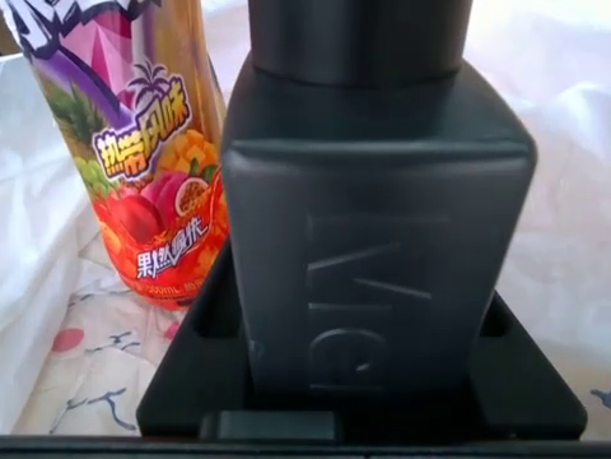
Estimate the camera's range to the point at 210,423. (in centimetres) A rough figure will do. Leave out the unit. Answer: 6
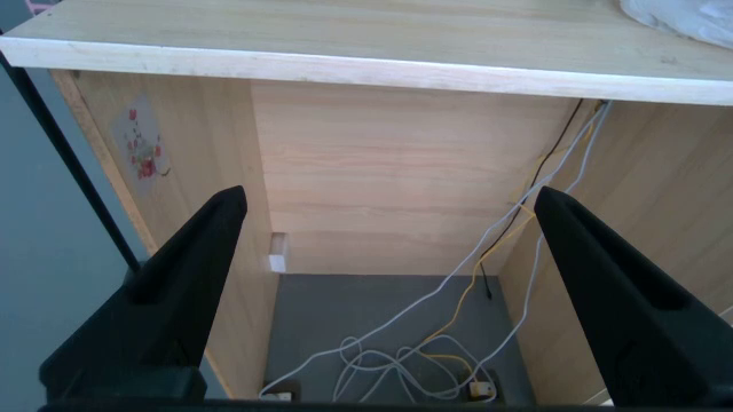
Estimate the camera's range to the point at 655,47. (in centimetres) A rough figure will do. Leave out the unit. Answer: 29
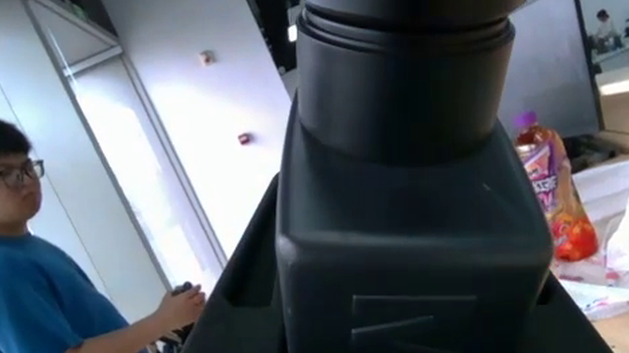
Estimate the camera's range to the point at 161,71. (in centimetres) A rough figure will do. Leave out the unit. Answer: 294
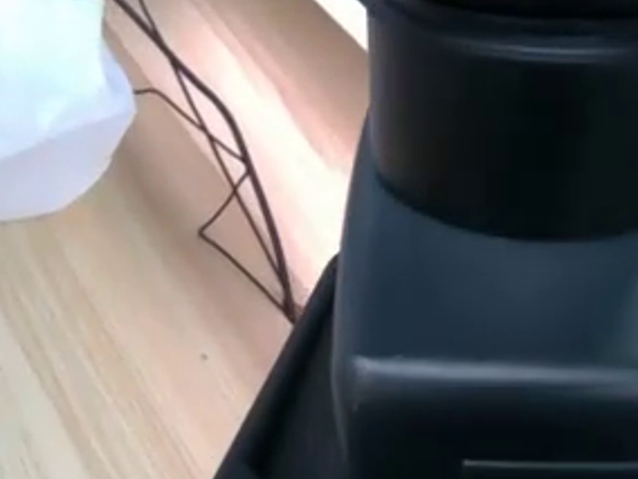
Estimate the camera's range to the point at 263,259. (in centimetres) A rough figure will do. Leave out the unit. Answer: 52
